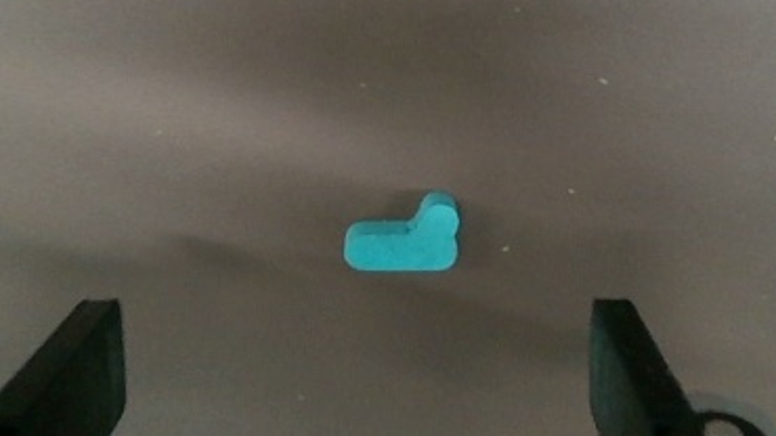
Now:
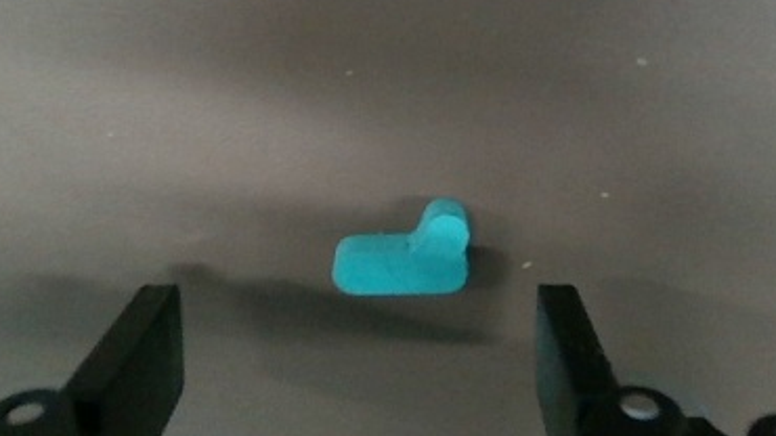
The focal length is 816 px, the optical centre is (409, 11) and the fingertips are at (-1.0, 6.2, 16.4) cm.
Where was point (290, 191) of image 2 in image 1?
[297, 180]
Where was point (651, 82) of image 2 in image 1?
[611, 99]
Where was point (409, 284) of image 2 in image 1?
[408, 262]
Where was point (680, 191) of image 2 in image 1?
[636, 189]
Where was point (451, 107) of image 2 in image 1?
[444, 115]
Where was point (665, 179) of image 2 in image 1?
[623, 179]
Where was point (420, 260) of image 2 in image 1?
[418, 243]
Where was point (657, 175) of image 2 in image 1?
[616, 175]
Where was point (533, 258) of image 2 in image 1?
[512, 243]
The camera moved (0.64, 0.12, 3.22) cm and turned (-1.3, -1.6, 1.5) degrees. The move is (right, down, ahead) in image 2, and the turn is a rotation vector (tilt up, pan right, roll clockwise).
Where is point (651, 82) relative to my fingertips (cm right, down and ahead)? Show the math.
In image 1: (611, 99)
Lens distortion: small
Without the rotation = (611, 99) rotated by (1.3, 1.6, -1.5) degrees = (637, 75)
Parallax in x = 637 - 651 = -14 px
Pixels from centre = 637 - 409 = 228 px
Depth = (focal length * move right - pixels from centre * move ahead) / parallax = (816 * 0.64 - 228 * 3.22) / (-14) = (522.24 - 734.16) / (-14) = -211.92 / (-14) = 15.1 cm
Right of the camera = (x - centre x) * depth / focal length = (651 - 409) * 15.1 / 816 = 4.5 cm
Down from the camera = (y - centre y) * depth / focal length = (82 - 11) * 15.1 / 816 = 1.3 cm
Offset = (right, down, depth) - fingertips = (4.5, 1.3, 15.1) - (-1.0, 6.2, 16.4) = (5.5, -4.9, -1.3) cm
Is that point where the fingertips would close? no
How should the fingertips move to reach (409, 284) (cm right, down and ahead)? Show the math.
In image 1: (408, 262)
Lens distortion: small
Without the rotation = (408, 262) rotated by (1.3, 1.6, -1.5) degrees = (437, 242)
Parallax in y = 242 - 284 = -42 px
Pixels from centre = 242 - 11 = 231 px
Depth = (focal length * move down - pixels from centre * move ahead) / parallax = (816 * 0.12 - 231 * 3.22) / (-42) = (97.92 - 743.82) / (-42) = -645.9 / (-42) = 15.4 cm
Right of the camera = (x - centre x) * depth / focal length = (409 - 409) * 15.4 / 816 = 0.0 cm
Down from the camera = (y - centre y) * depth / focal length = (284 - 11) * 15.4 / 816 = 5.2 cm
Offset = (right, down, depth) - fingertips = (0.0, 5.2, 15.4) - (-1.0, 6.2, 16.4) = (1.0, -1.0, -1.0) cm
Is that point where the fingertips would close? maybe
